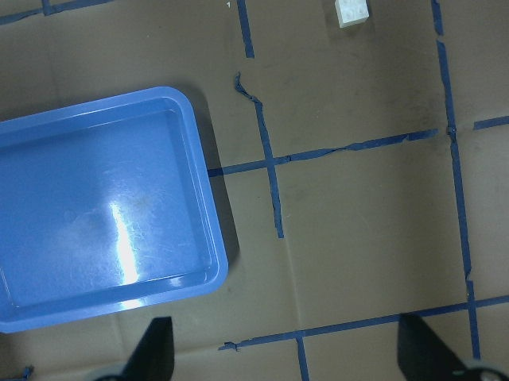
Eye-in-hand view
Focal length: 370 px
Query: Tell me whether the jaws would still fall short of the blue tray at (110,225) once pushed 100 mm along their axis. (Y/N)
Result: Y
Query: Side offset from my fingertips to the blue tray?
Result: Close to 208 mm to the left.
